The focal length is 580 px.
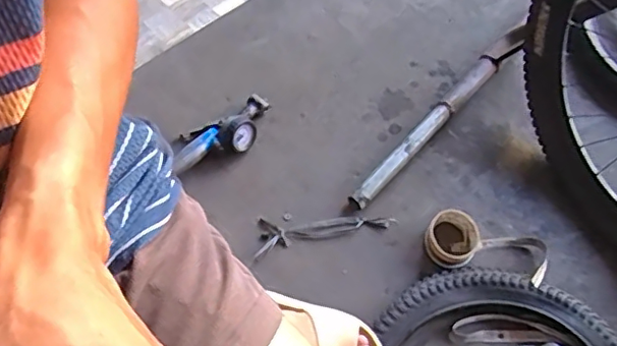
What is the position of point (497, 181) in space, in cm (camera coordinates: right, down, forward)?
(34.8, 1.6, 107.8)

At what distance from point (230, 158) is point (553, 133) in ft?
1.93

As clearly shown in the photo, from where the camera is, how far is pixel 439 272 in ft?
3.16

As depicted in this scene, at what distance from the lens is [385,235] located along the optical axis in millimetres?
1025

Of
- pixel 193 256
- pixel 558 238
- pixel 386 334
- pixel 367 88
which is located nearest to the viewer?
pixel 193 256

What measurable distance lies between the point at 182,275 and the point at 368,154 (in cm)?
75.5

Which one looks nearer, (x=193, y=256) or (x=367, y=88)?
(x=193, y=256)

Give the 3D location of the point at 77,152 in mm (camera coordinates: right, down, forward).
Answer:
(-110, -10, 280)

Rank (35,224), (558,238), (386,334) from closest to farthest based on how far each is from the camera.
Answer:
1. (35,224)
2. (386,334)
3. (558,238)

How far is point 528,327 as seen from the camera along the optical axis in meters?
0.93

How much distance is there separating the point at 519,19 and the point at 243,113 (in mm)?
587

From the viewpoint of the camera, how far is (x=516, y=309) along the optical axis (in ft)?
3.07

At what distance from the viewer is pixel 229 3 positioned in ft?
4.21

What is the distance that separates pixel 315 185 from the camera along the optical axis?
3.501 ft

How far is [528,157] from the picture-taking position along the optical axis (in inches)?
43.16

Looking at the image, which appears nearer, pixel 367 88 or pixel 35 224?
pixel 35 224

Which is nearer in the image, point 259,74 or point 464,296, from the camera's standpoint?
point 464,296

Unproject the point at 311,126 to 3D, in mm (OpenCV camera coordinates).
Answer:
(5, -90, 1142)

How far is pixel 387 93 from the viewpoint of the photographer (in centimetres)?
117.7

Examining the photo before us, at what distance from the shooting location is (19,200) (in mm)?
246

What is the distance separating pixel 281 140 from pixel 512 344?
0.54 meters

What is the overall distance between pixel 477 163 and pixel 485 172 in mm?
27

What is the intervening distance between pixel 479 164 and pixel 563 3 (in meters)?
0.32
